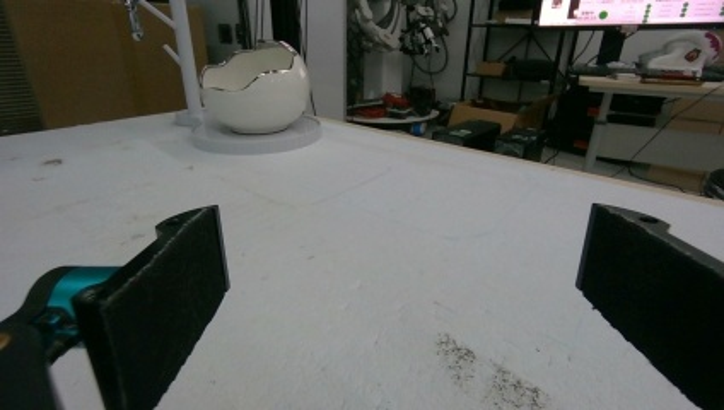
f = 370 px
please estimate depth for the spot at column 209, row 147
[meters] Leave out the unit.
0.44
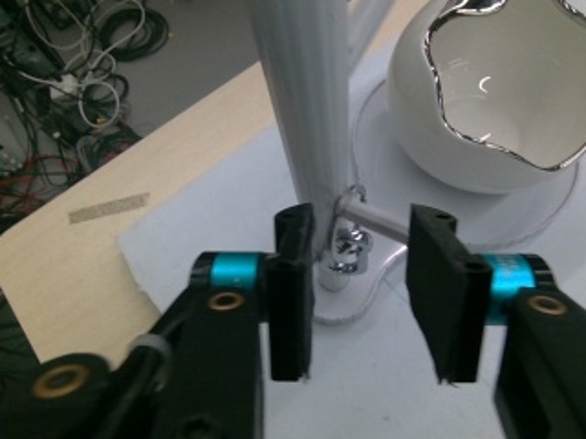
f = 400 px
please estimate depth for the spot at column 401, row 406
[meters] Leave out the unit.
0.23
